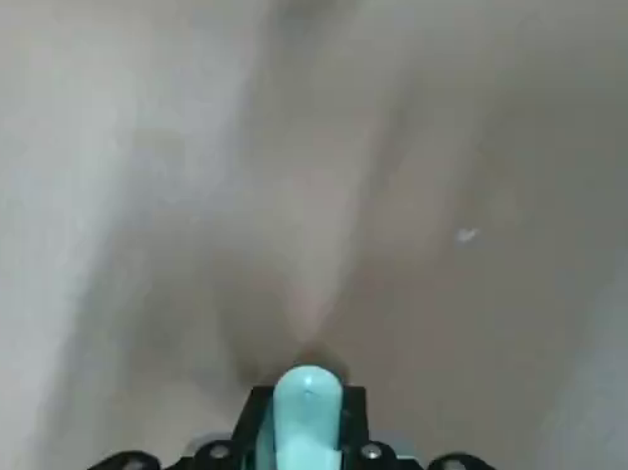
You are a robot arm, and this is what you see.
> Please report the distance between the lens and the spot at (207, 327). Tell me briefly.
Estimated at 15.8 centimetres.
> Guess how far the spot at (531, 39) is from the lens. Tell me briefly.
14.0 centimetres or so.
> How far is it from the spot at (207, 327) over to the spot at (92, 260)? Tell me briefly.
Looks like 4.1 centimetres.
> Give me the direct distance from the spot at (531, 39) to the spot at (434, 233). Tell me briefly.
approx 6.2 centimetres
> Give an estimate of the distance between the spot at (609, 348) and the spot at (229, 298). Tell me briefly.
roughly 12.4 centimetres
